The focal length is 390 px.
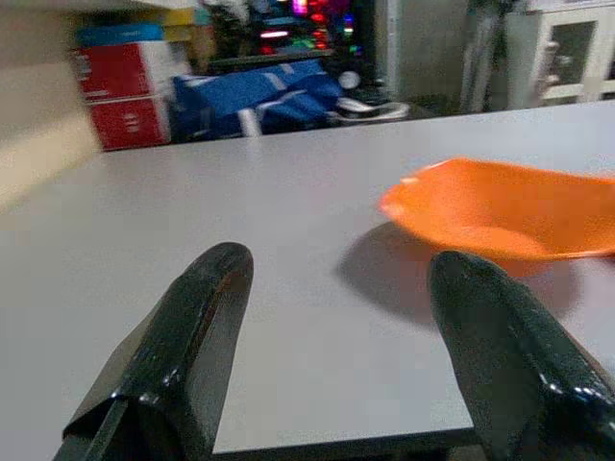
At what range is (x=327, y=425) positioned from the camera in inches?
8.53

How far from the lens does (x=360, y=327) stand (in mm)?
281

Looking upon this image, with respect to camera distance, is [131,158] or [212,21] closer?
[131,158]

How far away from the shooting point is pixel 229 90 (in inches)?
31.66

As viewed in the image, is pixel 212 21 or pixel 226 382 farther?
pixel 212 21

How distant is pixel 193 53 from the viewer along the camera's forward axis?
113.5 centimetres

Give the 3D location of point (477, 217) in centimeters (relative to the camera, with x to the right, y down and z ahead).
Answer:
(16.2, -1.4, 37.6)

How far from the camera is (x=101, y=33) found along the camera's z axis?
2.646 feet

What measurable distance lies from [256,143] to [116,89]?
0.328m

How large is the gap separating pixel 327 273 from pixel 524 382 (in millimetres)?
281

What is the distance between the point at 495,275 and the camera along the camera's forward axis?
0.078 metres

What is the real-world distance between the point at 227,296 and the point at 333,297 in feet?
0.796

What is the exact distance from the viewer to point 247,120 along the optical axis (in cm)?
80.2

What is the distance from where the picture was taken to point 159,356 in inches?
2.37

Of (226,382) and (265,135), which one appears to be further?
(265,135)

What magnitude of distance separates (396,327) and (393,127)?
0.584 metres

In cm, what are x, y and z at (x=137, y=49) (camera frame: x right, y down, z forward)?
(-35.0, -37.3, 79.4)

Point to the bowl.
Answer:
(499, 206)
